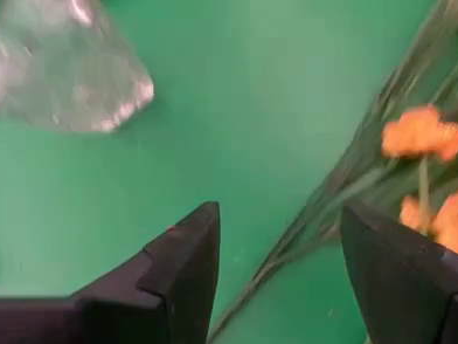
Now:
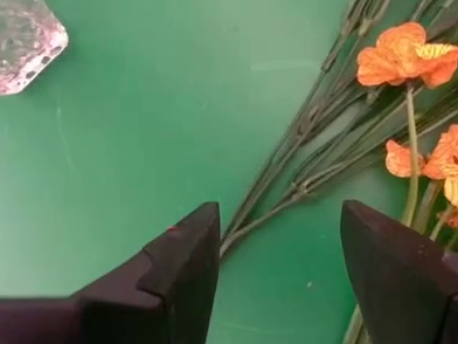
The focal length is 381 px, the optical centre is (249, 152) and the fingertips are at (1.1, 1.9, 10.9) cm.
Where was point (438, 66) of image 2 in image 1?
[447, 143]
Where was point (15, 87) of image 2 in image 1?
[109, 126]
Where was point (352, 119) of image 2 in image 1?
[376, 178]
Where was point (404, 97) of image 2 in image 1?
[420, 164]
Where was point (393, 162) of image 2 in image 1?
[407, 215]
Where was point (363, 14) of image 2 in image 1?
[391, 96]
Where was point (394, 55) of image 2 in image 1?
[412, 133]
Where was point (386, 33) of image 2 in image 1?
[407, 115]
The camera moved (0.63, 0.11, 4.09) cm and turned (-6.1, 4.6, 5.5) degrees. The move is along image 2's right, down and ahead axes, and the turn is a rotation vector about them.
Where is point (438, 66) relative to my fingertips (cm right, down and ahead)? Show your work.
In image 1: (447, 143)
Lens distortion: small
Corrected for the turn = (447, 143) rotated by (6.1, -4.6, -5.5) degrees = (408, 86)
Shift in x = 408 − 438 = -30 px
Pixels from centre = 408 − 249 = 159 px
Depth = (focal length × move right − pixels from centre × move ahead) ÷ shift = (381 × 0.63 − 159 × 4.09) ÷ (-30) = (240.03 − 650.31) ÷ (-30) = -410.28 ÷ (-30) = 13.7 cm
Right of the camera = (x − centre x) × depth ÷ focal length = (438 − 249) × 13.7 ÷ 381 = 6.8 cm
Down from the camera = (y − centre y) × depth ÷ focal length = (66 − 152) × 13.7 ÷ 381 = -3.1 cm
Offset = (right, down, depth) − fingertips = (6.8, -3.1, 13.7) − (1.1, 1.9, 10.9) = (5.7, -5.0, 2.8) cm
Would closing now pinch that exact spot? no
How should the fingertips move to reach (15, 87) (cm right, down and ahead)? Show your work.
In image 1: (109, 126)
Lens distortion: small
Corrected for the turn = (109, 126) rotated by (6.1, -4.6, -5.5) degrees = (67, 99)
Shift in x = 67 − 15 = 52 px
Pixels from centre = 67 − 249 = -182 px
Depth = (focal length × move right − pixels from centre × move ahead) ÷ shift = (381 × 0.63 − (-182) × 4.09) ÷ 52 = (240.03 − (-744.38)) ÷ 52 = 984.41 ÷ 52 = 18.9 cm
Right of the camera = (x − centre x) × depth ÷ focal length = (15 − 249) × 18.9 ÷ 381 = -11.6 cm
Down from the camera = (y − centre y) × depth ÷ focal length = (87 − 152) × 18.9 ÷ 381 = -3.2 cm
Offset = (right, down, depth) − fingertips = (-11.6, -3.2, 18.9) − (1.1, 1.9, 10.9) = (-12.7, -5.1, 8.0) cm
Would closing now pinch that exact spot? no
